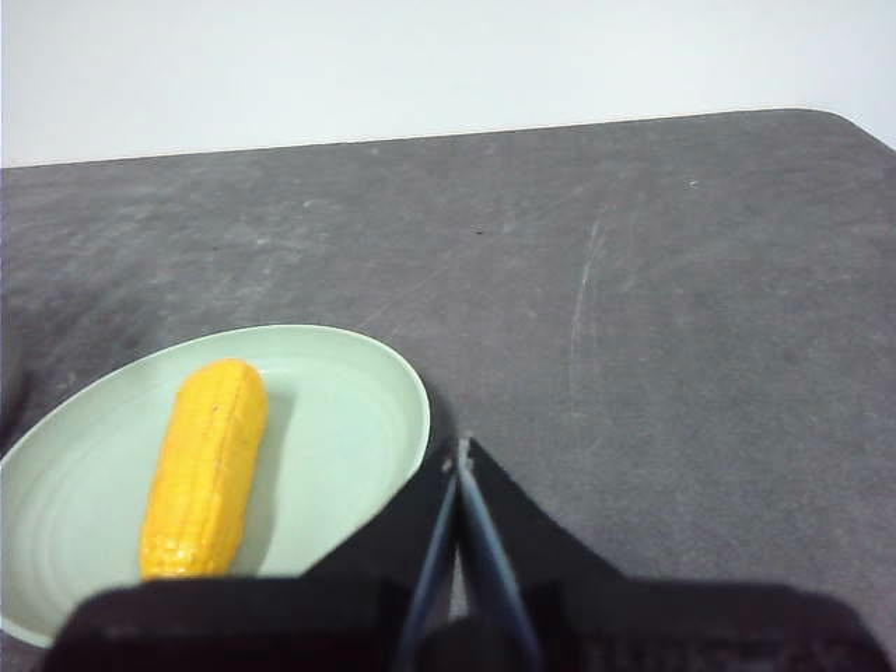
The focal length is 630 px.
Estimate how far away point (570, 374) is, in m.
0.349
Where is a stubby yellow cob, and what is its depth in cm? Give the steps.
Location: (205, 466)
Opposite edges: (157, 461), (252, 482)
Apparent size = sqrt((252 - 157)^2 + (482 - 461)^2) = 97 px
Real size: about 4.0 cm
Depth = focal length * real size / apparent size = 630 * 4.0 / 97 = 26.0 cm
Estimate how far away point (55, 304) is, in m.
0.483
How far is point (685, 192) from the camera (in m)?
0.543
